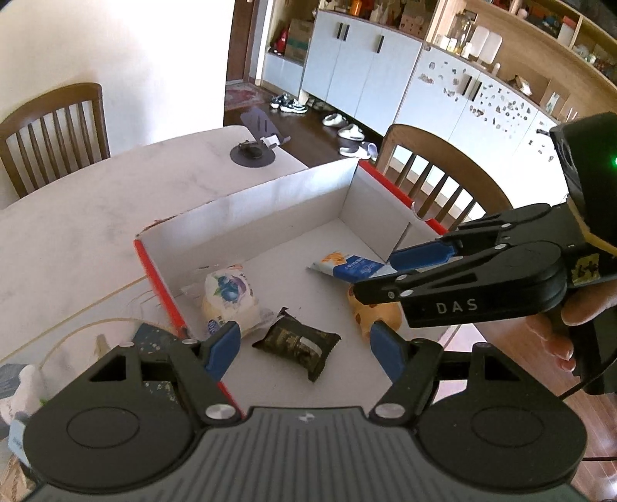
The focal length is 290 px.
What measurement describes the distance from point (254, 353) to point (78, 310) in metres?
0.218

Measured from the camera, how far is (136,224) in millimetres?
348

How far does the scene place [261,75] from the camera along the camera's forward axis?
260.5 centimetres

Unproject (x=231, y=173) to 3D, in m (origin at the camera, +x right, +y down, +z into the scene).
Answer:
(-0.121, -0.136, 0.450)

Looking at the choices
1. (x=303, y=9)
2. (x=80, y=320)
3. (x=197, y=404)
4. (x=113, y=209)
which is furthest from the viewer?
(x=303, y=9)

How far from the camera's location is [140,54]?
28.86 inches

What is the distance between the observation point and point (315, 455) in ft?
0.151

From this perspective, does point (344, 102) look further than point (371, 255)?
Yes

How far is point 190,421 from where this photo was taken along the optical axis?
0.176ft

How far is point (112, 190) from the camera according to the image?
377 millimetres

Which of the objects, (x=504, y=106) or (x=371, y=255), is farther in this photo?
(x=504, y=106)

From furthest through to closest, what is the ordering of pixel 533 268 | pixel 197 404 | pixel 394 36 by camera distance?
pixel 394 36
pixel 533 268
pixel 197 404

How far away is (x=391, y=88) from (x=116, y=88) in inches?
66.64

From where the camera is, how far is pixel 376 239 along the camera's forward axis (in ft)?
1.250

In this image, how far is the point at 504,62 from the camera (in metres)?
1.216

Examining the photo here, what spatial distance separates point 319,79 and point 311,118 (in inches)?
14.58

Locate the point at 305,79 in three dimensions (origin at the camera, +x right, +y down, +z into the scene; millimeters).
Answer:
(6, -1580, 2225)

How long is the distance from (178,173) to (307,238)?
24.1 centimetres

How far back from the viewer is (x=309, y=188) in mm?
328

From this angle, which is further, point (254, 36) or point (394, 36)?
point (254, 36)

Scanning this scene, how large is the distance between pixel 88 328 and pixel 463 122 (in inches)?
76.28

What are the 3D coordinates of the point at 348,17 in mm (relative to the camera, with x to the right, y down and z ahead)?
(322, -1804, 1598)

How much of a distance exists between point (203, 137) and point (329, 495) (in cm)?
58.1
